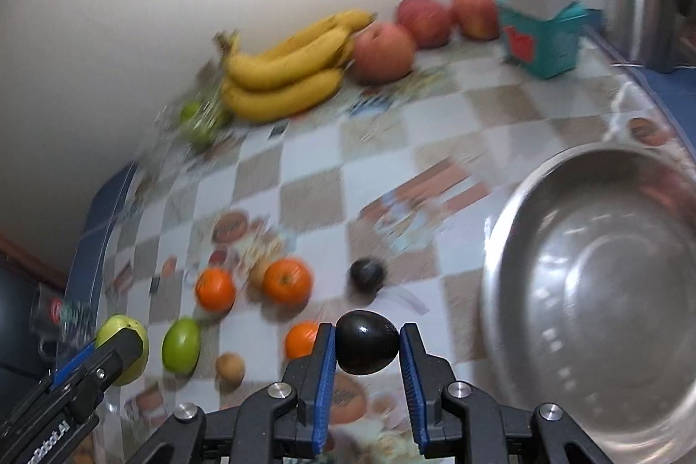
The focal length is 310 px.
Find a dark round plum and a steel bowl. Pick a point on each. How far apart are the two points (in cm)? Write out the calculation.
Dark round plum: pixel (367, 343), depth ~ 11.5 cm
Steel bowl: pixel (616, 304), depth ~ 15.9 cm
Difference across the image ~ 17.5 cm
Depth difference = 15.9 - 11.5 = 4.4 cm
Straight-line distance = sqrt(difference across the image**2 + depth difference**2) = sqrt(17.5**2 + 4.4**2) = 18.0 cm
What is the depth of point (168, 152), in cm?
43.2
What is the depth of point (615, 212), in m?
0.179
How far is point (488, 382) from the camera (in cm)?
17.4
